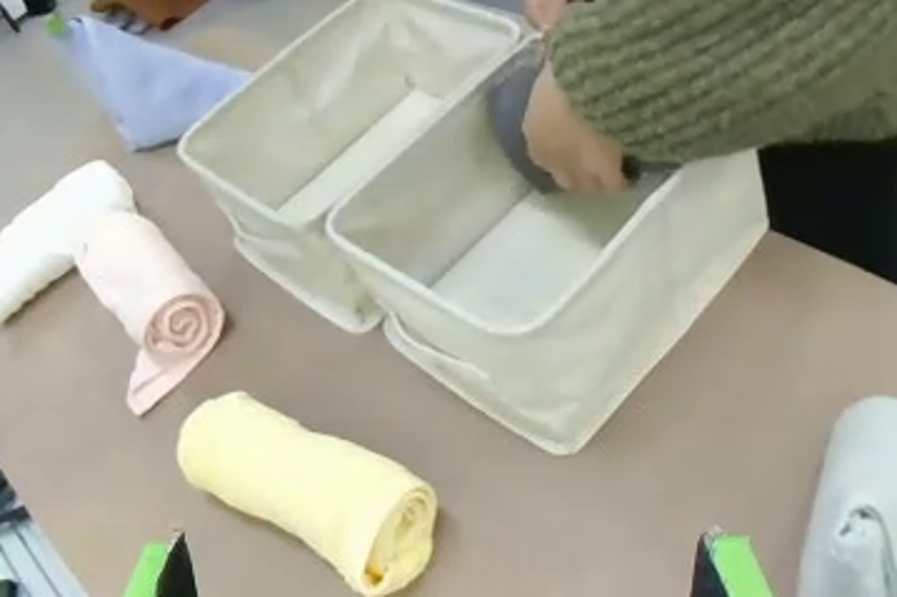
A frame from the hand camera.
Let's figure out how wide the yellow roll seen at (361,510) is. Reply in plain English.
Roughly 7.5 cm.
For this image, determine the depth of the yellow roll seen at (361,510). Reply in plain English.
About 57.8 cm from the camera.
